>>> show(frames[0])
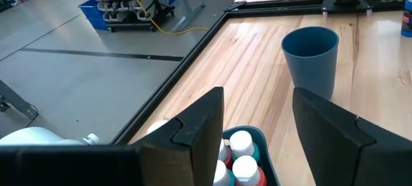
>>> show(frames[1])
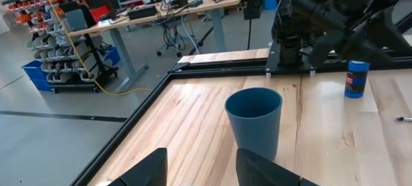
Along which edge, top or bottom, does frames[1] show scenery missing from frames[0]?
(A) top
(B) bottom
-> (A)
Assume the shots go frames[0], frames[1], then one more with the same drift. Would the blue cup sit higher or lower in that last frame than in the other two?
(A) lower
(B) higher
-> (A)
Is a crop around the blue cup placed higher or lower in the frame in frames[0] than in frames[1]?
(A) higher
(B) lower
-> (A)
